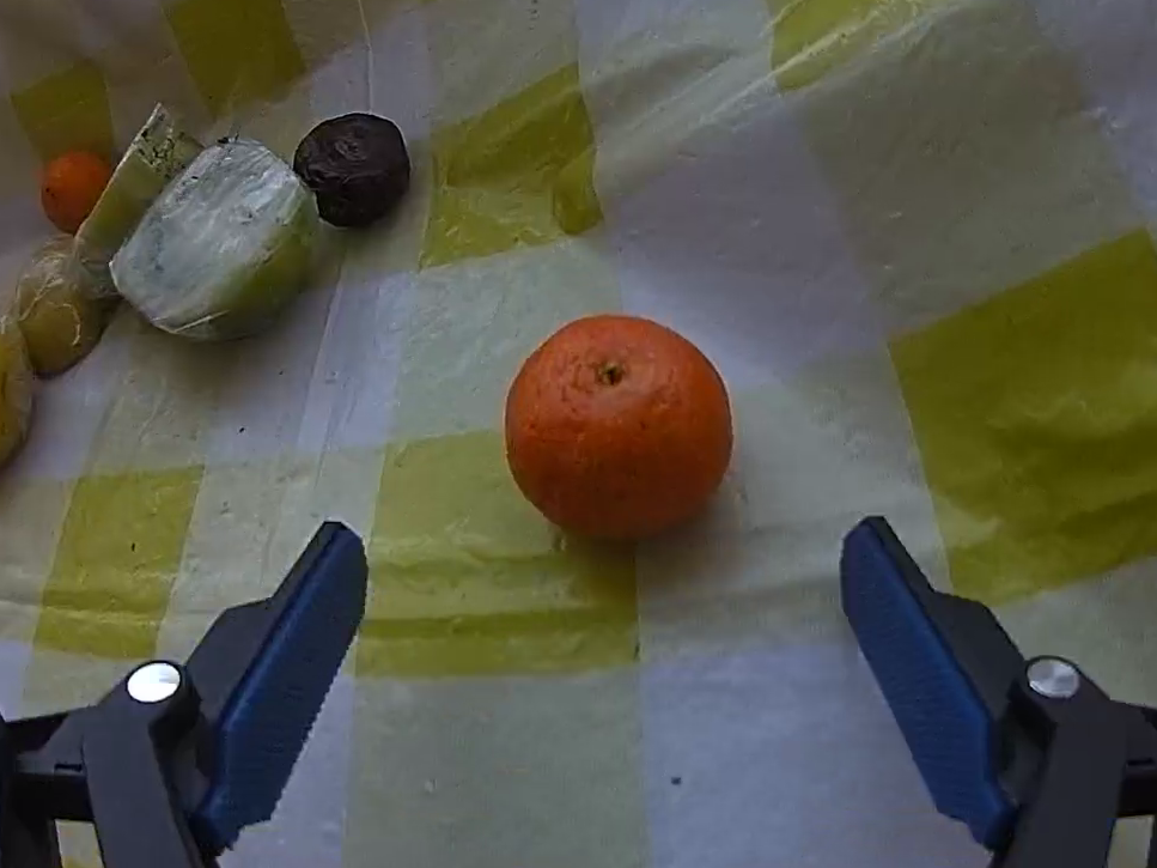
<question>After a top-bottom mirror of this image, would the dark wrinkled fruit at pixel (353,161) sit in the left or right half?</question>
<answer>left</answer>
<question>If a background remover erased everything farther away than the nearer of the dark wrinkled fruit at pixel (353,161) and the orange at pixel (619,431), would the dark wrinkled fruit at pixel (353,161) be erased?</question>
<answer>yes</answer>
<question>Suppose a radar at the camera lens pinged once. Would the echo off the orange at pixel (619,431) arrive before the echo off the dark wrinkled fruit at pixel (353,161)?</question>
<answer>yes</answer>
